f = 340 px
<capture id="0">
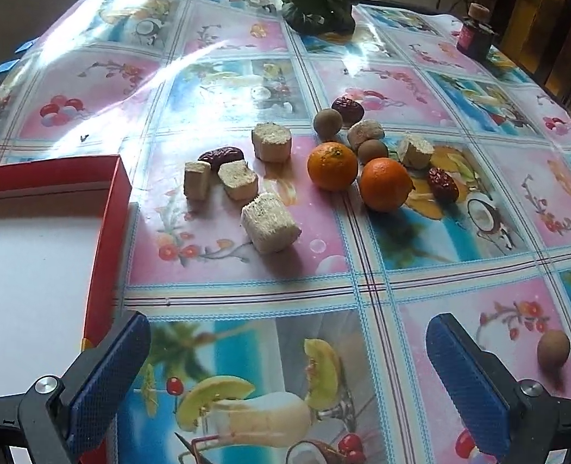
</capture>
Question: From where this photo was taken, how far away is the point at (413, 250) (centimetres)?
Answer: 20.3 cm.

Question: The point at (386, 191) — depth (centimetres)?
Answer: 19.9 cm.

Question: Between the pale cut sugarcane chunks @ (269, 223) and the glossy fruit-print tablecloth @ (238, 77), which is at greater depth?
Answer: The glossy fruit-print tablecloth.

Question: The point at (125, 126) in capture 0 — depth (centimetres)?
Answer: 25.9 cm.

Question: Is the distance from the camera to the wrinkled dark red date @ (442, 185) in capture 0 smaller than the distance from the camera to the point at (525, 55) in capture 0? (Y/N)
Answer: Y.

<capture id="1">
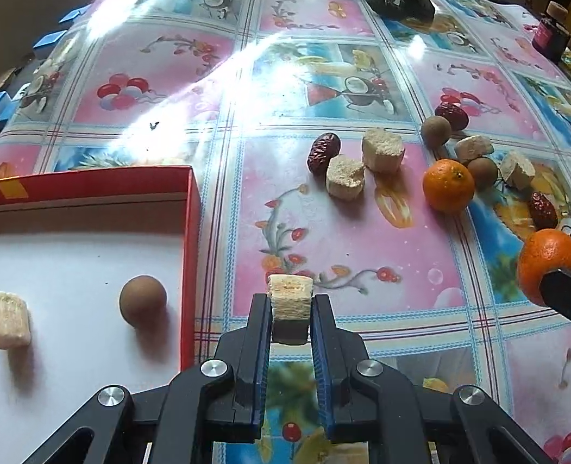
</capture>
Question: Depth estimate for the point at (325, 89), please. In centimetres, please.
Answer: 25.6 cm.

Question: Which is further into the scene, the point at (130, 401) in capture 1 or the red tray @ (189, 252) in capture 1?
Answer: The red tray @ (189, 252) in capture 1.

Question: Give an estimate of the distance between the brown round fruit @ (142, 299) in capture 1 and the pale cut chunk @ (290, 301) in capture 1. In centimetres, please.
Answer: 7.4 cm.

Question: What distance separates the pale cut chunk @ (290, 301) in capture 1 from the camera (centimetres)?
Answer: 11.2 cm.

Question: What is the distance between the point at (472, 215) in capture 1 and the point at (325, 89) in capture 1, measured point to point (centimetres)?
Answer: 15.1 cm.

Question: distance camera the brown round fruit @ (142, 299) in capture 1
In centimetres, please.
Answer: 14.3 cm.

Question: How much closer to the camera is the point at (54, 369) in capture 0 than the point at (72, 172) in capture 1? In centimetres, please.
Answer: 3.5 cm.

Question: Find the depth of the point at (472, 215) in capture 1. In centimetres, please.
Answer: 19.7 cm.

